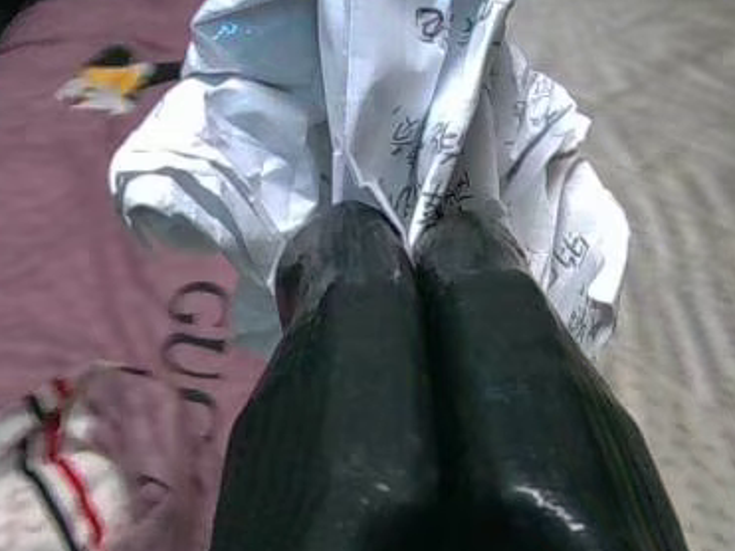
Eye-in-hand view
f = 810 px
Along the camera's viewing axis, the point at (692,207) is 689 millimetres out.
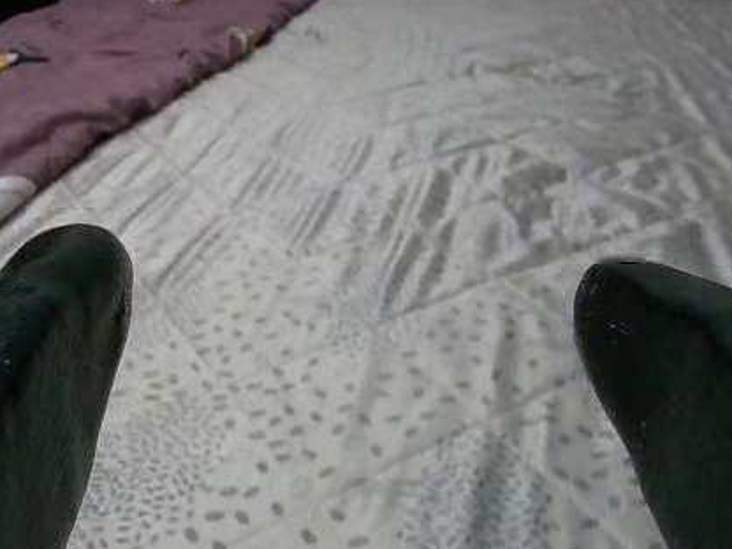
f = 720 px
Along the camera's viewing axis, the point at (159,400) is 379 millimetres out.
